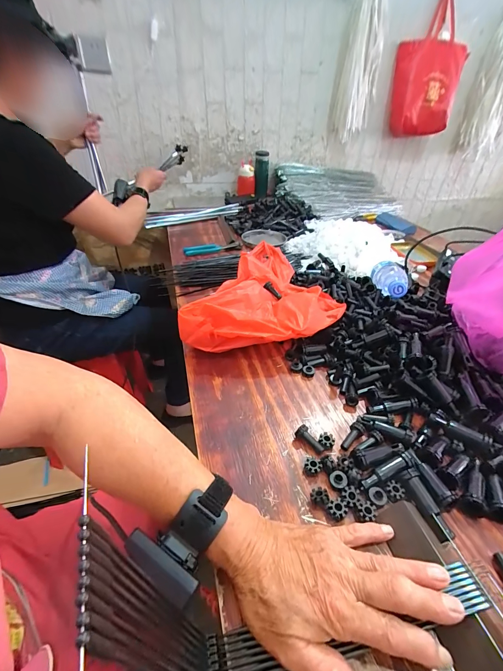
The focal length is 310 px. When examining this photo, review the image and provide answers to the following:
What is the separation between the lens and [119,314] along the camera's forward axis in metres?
0.881

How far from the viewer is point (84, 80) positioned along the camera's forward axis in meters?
1.028

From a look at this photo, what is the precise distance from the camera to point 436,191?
5.021ft

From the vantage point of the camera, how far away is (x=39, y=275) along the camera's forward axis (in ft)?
2.453

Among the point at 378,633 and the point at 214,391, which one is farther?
the point at 214,391

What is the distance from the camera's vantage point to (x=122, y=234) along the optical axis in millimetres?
774

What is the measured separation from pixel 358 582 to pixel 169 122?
1516mm

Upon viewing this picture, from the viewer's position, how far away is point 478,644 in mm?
227

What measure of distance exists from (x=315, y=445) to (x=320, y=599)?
159 millimetres

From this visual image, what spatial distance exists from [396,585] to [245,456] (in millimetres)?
181

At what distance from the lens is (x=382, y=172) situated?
1423 millimetres

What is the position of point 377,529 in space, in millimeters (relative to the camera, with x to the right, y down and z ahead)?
(118, 182, 288)

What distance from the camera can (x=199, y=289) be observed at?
68.1cm

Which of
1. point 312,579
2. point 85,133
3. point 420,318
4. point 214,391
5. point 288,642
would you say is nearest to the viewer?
point 288,642

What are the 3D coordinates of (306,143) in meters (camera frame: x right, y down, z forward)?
(0.234, -0.817, 1.299)

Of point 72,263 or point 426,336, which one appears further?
point 72,263

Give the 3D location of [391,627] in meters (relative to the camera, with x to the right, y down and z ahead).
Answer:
(0.100, 0.207, 0.217)

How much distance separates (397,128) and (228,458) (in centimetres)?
148.1

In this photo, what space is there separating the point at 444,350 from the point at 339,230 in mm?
514

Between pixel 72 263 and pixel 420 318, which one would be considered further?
pixel 72 263

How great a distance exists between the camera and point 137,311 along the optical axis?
936 mm

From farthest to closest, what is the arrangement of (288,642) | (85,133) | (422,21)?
(422,21) → (85,133) → (288,642)

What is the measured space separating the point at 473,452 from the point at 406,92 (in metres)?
1.380
